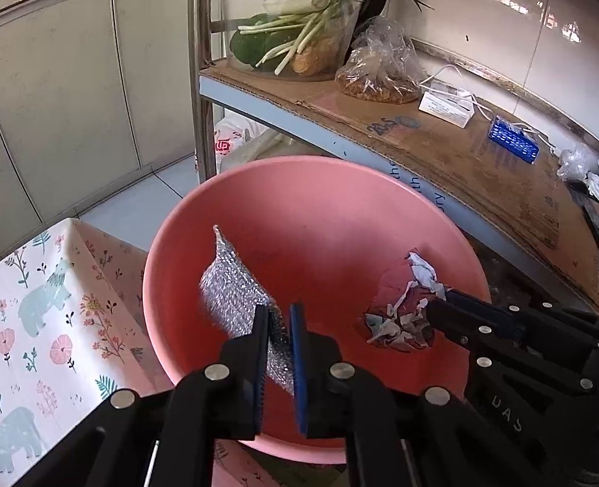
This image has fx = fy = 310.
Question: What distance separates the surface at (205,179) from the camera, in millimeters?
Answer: 586 mm

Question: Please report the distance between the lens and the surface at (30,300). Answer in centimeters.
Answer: 16.2 cm

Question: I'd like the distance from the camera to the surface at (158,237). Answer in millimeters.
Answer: 173 mm

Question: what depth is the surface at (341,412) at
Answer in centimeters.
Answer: 6.9 cm

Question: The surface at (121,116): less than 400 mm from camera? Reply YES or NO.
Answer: NO

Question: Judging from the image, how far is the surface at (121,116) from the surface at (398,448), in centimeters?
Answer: 99.8 cm

